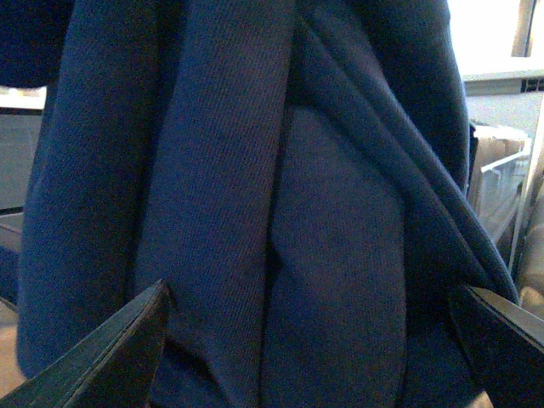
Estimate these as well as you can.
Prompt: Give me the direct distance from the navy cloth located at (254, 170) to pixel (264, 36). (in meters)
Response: 0.033 meters

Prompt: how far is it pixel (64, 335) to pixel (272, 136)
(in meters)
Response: 0.087 meters

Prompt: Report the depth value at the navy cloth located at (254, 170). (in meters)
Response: 0.087 meters

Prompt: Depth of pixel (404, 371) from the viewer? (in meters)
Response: 0.090 meters

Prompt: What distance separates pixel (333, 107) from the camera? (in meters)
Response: 0.089 meters

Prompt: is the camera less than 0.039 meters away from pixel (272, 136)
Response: No

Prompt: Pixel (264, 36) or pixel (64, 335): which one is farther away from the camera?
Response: Pixel (64, 335)

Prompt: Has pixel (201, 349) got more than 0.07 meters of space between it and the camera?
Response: Yes

